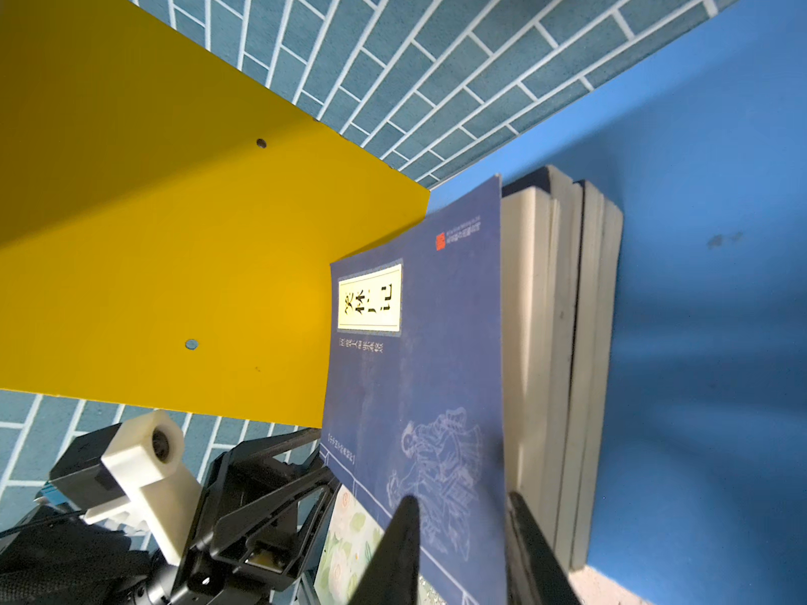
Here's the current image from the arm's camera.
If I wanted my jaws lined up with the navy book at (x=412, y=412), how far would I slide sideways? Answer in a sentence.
It's 1.5 centimeters left.

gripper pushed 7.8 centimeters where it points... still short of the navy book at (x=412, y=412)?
No

